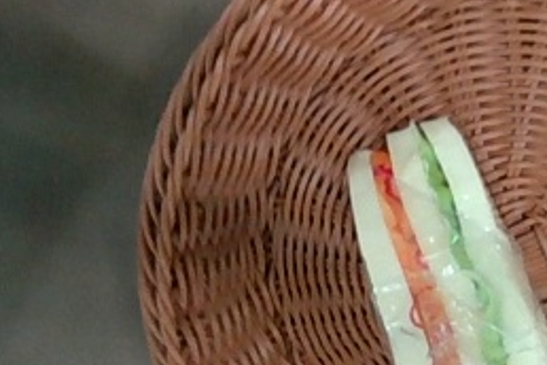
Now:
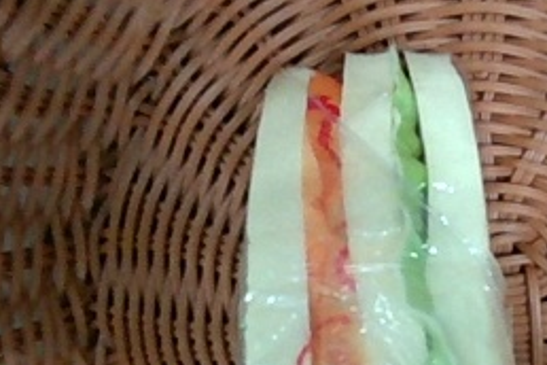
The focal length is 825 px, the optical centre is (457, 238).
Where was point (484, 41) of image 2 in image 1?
[466, 97]
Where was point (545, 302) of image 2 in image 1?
out of view
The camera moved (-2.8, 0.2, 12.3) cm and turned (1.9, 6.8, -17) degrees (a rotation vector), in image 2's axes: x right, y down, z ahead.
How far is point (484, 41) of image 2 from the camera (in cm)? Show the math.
In image 1: (466, 97)
Lens distortion: small
With the camera's turn undone = (466, 97) rotated by (-1.9, -6.8, 17) degrees = (406, 119)
Shift in x = 406 - 484 = -78 px
Pixels from centre = 406 - 457 = -51 px
Depth = (focal length * move right - pixels from centre * move ahead) / shift = (825 * (-2.8) - (-51) * 12.3) / (-78) = (-2310 - (-627.3)) / (-78) = -1682.7 / (-78) = 21.6 cm
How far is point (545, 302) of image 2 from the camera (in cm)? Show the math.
In image 1: out of view, so can't triangulate
Depth by eye: about 22.1 cm
